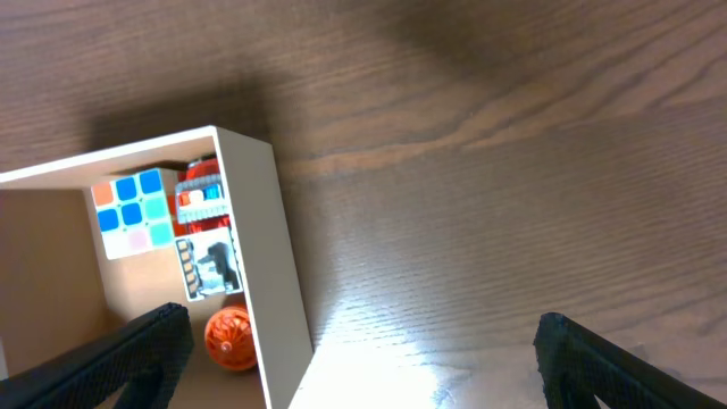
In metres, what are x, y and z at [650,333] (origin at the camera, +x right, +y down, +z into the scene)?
(0.228, 0.102, 0.286)

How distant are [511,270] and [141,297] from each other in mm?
322

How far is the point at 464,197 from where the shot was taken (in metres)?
0.298

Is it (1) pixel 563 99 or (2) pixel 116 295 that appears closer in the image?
(1) pixel 563 99

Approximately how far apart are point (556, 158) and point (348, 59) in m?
0.184

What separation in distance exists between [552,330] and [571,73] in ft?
0.870

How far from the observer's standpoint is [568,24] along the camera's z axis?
28.4cm

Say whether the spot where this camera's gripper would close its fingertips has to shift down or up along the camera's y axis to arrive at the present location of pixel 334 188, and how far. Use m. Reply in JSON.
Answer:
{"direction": "up", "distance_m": 0.047}

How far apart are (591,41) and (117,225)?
0.384 meters

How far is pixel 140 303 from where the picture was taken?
33.0 centimetres

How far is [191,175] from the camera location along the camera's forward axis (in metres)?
0.273

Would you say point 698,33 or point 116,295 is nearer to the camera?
point 698,33

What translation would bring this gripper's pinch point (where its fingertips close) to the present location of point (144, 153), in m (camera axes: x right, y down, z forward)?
(-0.138, -0.066, 0.141)

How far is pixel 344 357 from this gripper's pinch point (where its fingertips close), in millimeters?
240

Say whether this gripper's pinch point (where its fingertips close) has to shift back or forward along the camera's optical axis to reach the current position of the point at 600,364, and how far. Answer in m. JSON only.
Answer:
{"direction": "back", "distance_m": 0.024}

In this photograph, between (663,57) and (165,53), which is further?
(165,53)

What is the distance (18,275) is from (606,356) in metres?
0.349

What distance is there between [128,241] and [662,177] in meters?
0.405

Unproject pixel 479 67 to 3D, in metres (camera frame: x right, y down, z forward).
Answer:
(0.095, -0.108, 0.292)

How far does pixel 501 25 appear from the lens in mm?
289

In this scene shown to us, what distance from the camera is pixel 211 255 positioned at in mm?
243

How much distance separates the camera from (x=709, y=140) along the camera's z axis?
27.6 centimetres

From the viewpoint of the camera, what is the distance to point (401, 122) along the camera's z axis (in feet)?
0.986

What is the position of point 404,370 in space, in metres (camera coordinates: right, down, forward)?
(0.038, 0.141, 0.309)

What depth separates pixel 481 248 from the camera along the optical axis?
0.977ft
